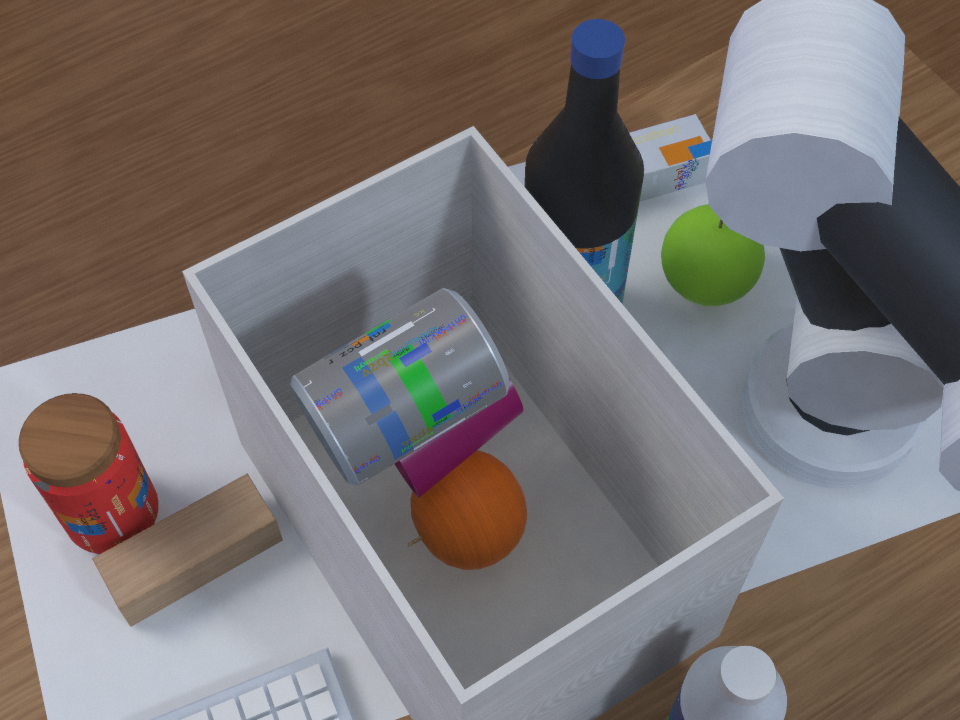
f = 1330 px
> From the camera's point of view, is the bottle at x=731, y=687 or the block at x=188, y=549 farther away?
The block.
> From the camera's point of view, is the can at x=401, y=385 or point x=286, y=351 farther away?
Point x=286, y=351.
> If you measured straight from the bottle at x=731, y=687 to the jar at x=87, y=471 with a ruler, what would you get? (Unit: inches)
15.9 in or so.
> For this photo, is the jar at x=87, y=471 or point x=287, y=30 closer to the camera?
The jar at x=87, y=471.
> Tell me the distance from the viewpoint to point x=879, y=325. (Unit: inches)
About 31.9 in from the camera.
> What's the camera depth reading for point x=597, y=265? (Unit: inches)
The camera is 34.7 in from point x=597, y=265.
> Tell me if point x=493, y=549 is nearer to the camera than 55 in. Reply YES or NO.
YES
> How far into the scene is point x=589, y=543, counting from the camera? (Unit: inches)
The camera is 36.1 in from point x=589, y=543.
